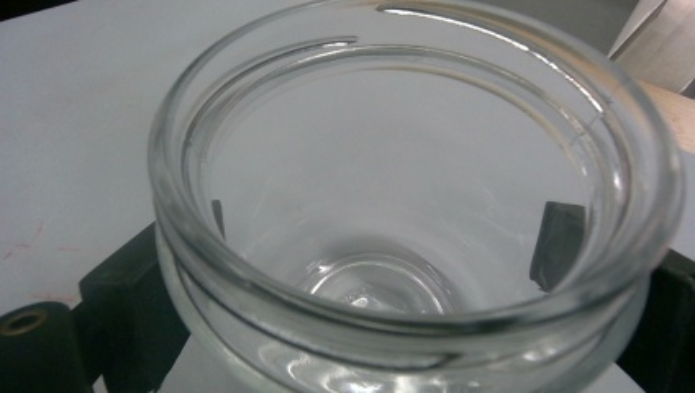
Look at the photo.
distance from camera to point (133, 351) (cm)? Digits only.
6.2
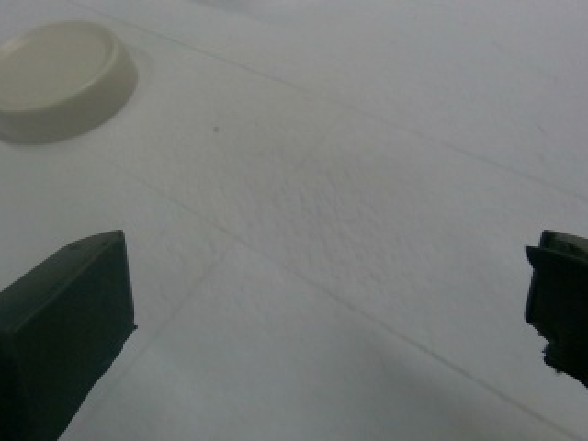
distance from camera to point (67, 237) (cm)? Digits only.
17.5
